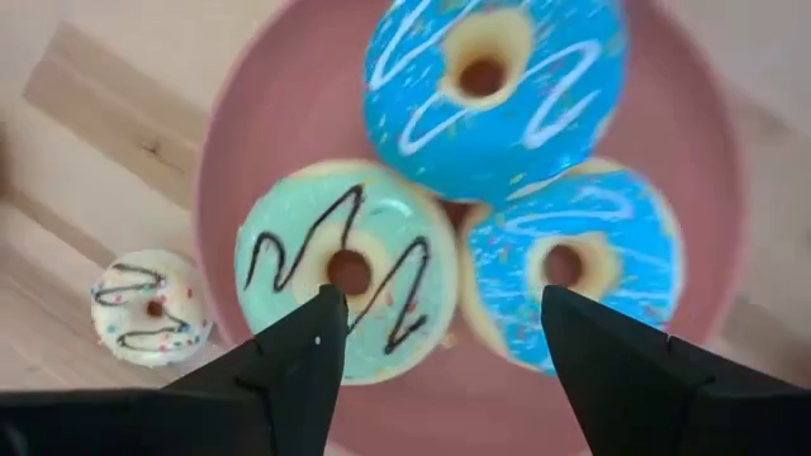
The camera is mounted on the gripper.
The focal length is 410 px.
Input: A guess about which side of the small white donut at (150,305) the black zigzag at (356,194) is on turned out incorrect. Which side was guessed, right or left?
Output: left
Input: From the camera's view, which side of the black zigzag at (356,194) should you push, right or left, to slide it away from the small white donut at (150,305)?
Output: left
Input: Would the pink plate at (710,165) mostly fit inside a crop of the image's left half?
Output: no
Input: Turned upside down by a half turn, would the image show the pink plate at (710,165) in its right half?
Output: no
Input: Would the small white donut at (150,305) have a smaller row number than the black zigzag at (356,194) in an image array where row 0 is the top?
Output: no
